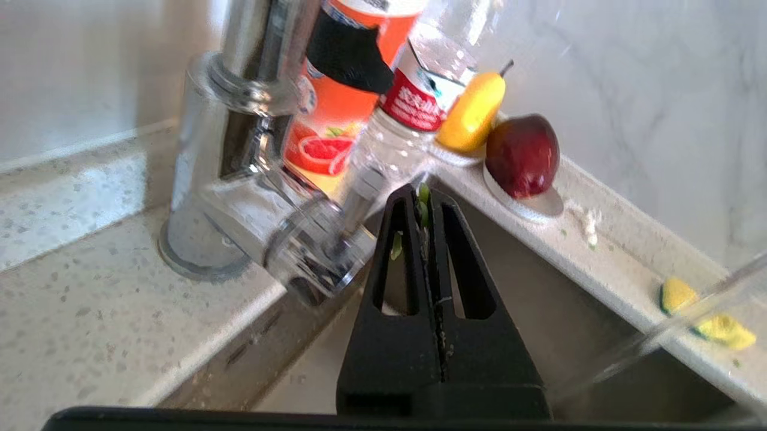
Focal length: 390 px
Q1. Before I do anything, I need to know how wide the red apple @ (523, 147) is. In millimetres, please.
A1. The red apple @ (523, 147): about 79 millimetres.

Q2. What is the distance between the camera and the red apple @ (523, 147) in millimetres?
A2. Close to 418 millimetres.

